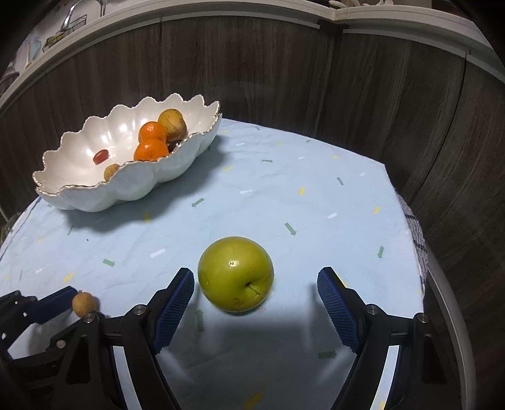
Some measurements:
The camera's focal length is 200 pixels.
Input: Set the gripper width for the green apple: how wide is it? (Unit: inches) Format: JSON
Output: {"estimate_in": 1.8}
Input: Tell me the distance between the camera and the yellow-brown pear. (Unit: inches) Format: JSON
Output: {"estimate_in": 9.9}
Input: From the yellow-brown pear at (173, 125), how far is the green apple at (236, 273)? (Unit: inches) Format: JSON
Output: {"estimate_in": 10.0}
